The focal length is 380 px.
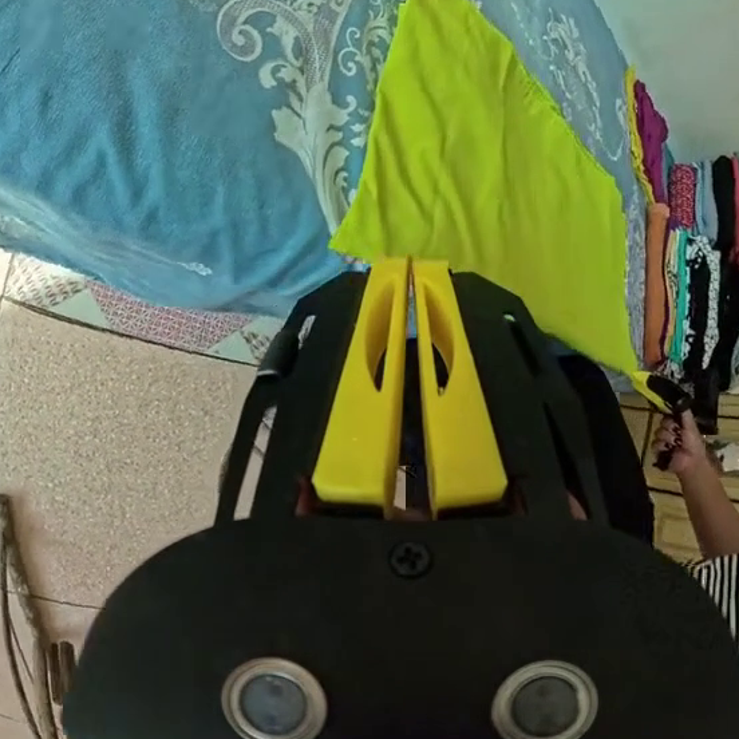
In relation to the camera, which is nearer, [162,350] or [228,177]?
[228,177]

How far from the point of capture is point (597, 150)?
3.093 feet

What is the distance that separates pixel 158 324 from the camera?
3.668 ft

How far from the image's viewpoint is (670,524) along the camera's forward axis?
2281mm

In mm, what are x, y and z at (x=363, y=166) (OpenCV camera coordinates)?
(-11, -249, 419)

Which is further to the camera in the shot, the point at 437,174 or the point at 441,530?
the point at 437,174

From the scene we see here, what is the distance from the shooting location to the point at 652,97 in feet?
4.562

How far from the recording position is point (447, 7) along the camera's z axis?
410 mm

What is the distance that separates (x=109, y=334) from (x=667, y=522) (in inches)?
141.72

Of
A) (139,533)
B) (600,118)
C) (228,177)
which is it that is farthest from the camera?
(139,533)

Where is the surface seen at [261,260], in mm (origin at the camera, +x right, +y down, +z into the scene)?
(-125, -119, 405)

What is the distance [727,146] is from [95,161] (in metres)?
3.241

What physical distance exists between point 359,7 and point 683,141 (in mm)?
2688

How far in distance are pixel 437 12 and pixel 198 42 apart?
0.393 m

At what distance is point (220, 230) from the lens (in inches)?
14.12

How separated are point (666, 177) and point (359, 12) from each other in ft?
8.068

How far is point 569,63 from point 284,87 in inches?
42.04

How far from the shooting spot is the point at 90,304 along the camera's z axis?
3.189ft

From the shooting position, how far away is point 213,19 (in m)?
0.271

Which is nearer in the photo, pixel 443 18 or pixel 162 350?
pixel 443 18

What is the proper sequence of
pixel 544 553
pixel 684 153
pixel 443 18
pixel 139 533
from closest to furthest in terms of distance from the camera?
pixel 544 553 → pixel 443 18 → pixel 139 533 → pixel 684 153

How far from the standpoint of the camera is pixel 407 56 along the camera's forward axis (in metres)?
0.400

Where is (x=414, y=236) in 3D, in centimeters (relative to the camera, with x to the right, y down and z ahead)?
(5.3, -15.9, 42.8)
